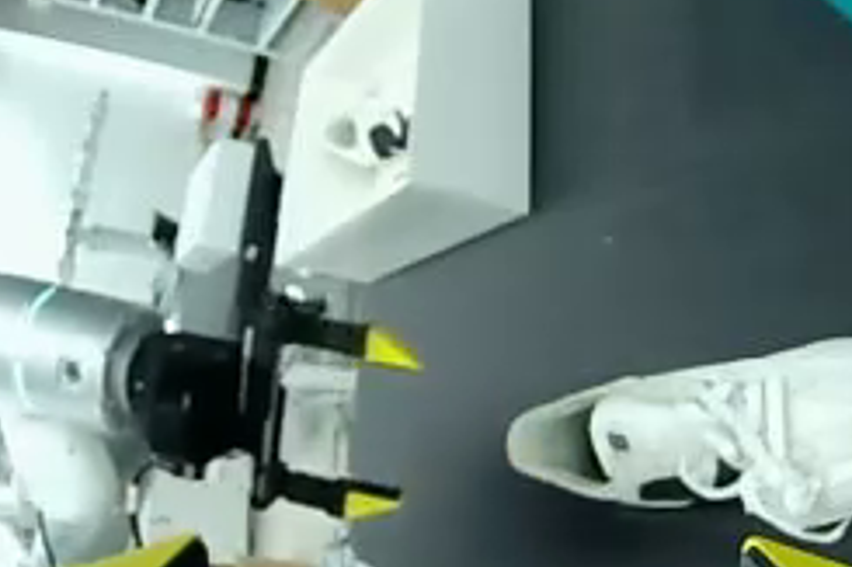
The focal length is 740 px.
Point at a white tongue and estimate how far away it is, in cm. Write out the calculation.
Pixel: (648, 443)
Opposite edges: (592, 441), (704, 441)
Size in the image = 704 - 592 = 112 px
Actual size ≈ 6.9 cm
Distance from the camera = focal length * actual size / size in the image = 740 * 6.9 / 112 = 45.6 cm
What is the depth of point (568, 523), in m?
0.616
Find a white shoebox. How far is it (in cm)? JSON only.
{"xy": [429, 46], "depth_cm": 70.1}
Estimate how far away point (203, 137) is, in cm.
497.0
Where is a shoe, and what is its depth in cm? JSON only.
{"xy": [815, 429], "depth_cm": 36.4}
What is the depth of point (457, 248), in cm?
84.9
